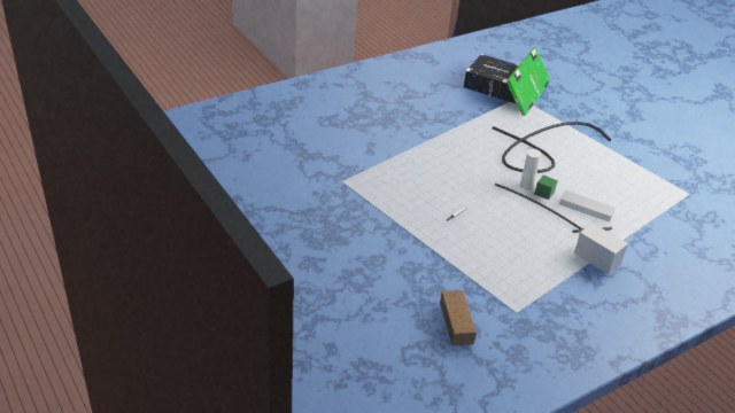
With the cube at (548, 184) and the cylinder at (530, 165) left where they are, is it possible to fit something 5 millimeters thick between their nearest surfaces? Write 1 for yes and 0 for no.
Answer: 1
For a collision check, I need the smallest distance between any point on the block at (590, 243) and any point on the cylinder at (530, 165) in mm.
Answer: 140 millimeters
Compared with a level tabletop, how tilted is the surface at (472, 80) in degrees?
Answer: 90 degrees
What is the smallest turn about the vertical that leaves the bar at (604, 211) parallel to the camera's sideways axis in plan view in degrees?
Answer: 28 degrees
